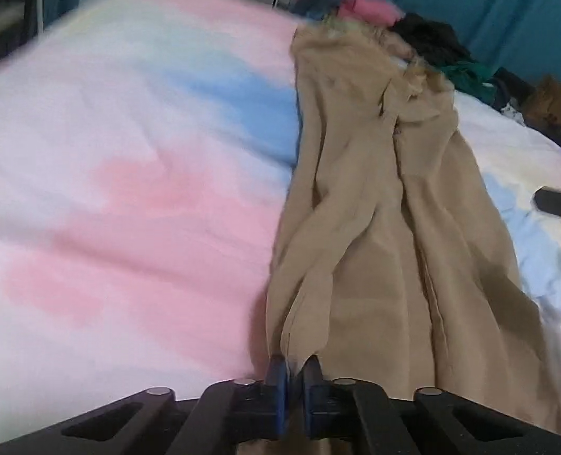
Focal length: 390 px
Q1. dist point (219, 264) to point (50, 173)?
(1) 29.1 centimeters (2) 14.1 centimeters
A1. 2

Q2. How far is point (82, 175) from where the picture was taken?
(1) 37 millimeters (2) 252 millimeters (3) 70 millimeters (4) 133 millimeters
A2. 2

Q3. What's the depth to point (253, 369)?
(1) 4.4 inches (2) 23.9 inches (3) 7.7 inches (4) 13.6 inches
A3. 3

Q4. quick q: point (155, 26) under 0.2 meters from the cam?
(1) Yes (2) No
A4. 2

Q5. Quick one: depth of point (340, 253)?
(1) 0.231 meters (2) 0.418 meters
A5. 1

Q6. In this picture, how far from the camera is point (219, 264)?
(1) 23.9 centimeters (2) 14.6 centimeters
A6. 1

